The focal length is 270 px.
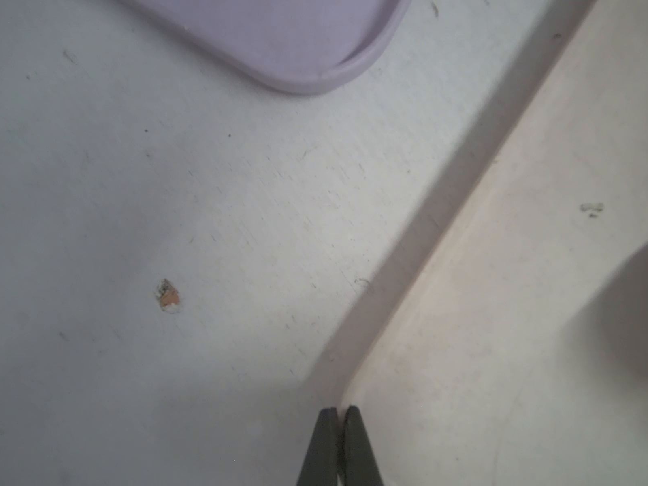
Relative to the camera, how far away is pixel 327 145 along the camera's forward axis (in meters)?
0.100

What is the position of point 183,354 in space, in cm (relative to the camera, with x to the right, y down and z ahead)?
(-5.4, 4.0, 10.0)

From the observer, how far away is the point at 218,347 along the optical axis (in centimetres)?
10.1

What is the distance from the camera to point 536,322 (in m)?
0.100

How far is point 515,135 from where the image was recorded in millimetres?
100

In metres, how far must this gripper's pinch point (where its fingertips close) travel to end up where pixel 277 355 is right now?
0.019

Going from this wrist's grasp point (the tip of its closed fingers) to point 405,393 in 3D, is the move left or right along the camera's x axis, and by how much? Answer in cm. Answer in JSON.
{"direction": "right", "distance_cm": 3.4}

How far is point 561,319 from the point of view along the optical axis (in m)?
0.100

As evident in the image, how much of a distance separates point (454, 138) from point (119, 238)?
128 mm

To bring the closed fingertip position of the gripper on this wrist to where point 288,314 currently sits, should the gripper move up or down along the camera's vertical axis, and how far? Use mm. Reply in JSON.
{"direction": "up", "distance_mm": 27}

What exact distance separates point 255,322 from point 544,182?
0.113 m

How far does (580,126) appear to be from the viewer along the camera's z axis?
9.9 centimetres

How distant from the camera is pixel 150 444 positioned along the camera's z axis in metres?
0.101

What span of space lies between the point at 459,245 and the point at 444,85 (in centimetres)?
5.3

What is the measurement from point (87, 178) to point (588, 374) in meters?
0.195

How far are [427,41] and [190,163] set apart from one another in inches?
3.74

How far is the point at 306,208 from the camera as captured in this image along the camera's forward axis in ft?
0.328

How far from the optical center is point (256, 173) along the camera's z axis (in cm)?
9.9

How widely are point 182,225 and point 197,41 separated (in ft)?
0.195

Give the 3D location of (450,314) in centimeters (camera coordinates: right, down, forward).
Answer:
(4.5, 2.4, 10.0)

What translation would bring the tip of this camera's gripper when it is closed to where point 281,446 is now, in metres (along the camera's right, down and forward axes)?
(-0.012, 0.021, 0.009)

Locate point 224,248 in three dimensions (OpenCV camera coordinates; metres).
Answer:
(-0.037, 0.002, 0.100)
